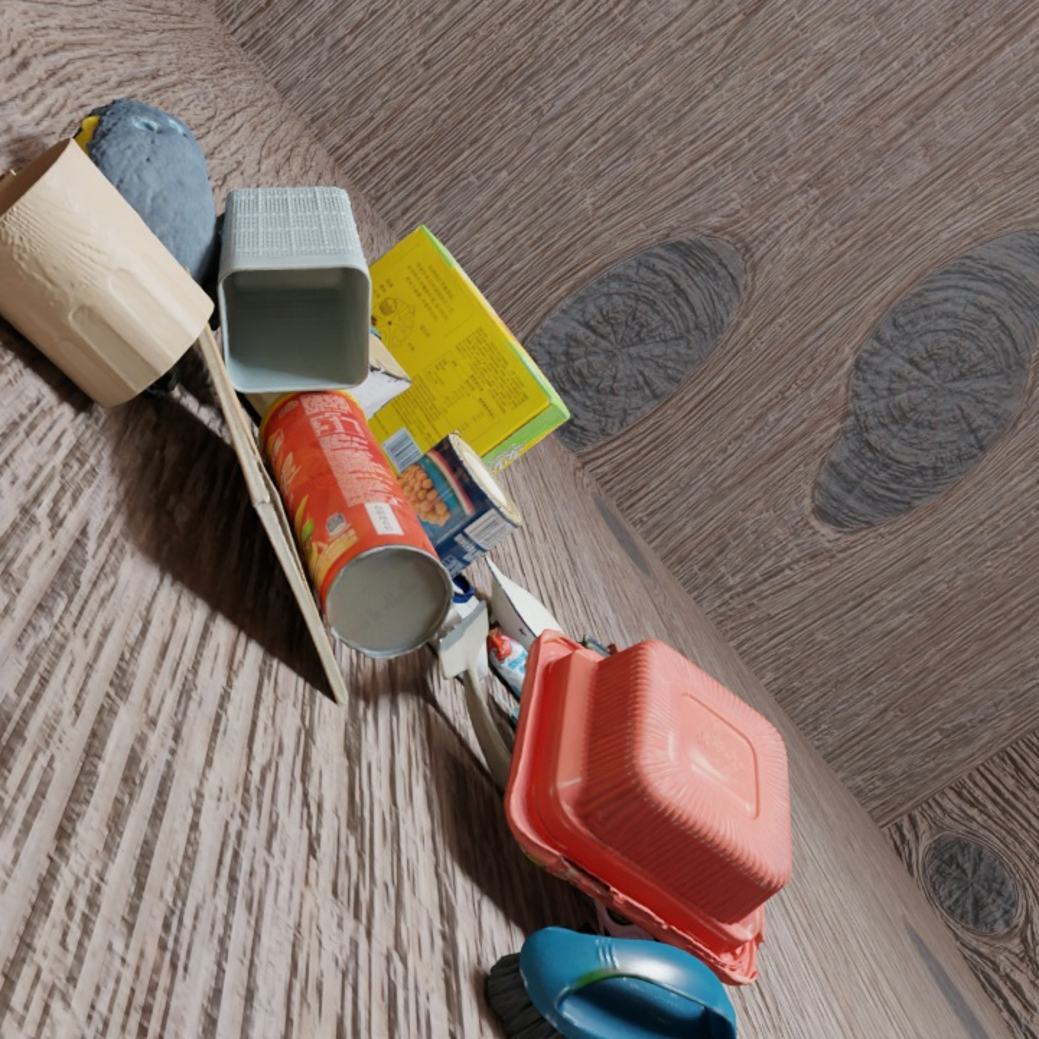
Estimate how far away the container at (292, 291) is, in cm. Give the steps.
Edge pixels: (290, 187), (290, 393)
True size parallel to the image plane ≈ 12.9 cm
Size in the image = 393 - 187 = 206 px
Focal length ≈ 1320 px
Distance = focal length * true size / size in the image = 1320 * 12.9 / 206 = 82.7 cm
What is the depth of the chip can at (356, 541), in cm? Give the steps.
Edge pixels: (283, 396), (412, 652)
True size parallel to the image plane ≈ 16.7 cm
Size in the image = sqrt((412 - 283)^2 + (652 - 396)^2) = 287 px
Distance = focal length * true size / size in the image = 1320 * 16.7 / 287 = 76.8 cm
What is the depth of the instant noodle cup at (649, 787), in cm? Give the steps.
Edge pixels: (542, 635), (752, 981)
True size parallel to the image plane ≈ 22.5 cm
Size in the image = sqrt((752 - 542)^2 + (981 - 635)^2) = 405 px
Distance = focal length * true size / size in the image = 1320 * 22.5 / 405 = 73.3 cm
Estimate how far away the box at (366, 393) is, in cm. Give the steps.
Edge pixels: (260, 417), (389, 351)
True size parallel to the image plane ≈ 10.7 cm
Size in the image = sqrt((389 - 260)^2 + (417 - 351)^2) = 145 px
Distance = focal length * true size / size in the image = 1320 * 10.7 / 145 = 97.4 cm
